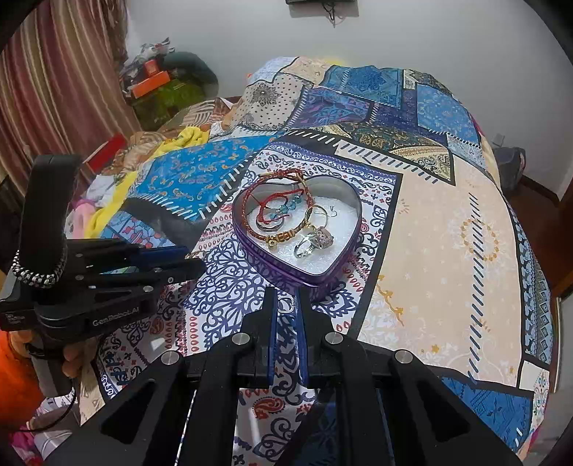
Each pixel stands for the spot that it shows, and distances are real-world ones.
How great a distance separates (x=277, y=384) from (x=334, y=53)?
5.126 ft

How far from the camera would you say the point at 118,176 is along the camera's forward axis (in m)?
0.691

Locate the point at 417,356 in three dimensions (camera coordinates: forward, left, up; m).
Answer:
(0.110, -0.084, -0.078)

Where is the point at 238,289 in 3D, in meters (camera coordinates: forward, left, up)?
(0.161, 0.035, -0.042)

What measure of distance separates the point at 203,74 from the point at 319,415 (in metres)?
1.909

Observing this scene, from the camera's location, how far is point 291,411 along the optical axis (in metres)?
0.095

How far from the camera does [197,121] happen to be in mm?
963

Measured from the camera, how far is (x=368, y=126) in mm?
289

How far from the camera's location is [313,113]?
1.692 feet

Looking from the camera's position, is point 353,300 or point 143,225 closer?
point 353,300

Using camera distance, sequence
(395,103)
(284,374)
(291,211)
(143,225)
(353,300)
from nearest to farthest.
(284,374) < (353,300) < (291,211) < (143,225) < (395,103)

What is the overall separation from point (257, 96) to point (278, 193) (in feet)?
1.768

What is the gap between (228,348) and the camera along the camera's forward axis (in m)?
0.070

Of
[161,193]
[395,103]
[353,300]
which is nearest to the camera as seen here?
[353,300]

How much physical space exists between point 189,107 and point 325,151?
45.55 inches

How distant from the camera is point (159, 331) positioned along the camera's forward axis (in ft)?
0.482

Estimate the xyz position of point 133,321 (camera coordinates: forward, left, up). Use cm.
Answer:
(10.6, 9.2, -5.3)

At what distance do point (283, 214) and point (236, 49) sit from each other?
1.688 m

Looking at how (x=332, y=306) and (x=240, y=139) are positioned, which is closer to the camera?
(x=332, y=306)

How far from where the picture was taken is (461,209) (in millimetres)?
198

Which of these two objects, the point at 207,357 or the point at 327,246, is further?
the point at 327,246

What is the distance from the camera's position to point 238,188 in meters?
0.251

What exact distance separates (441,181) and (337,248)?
0.634ft
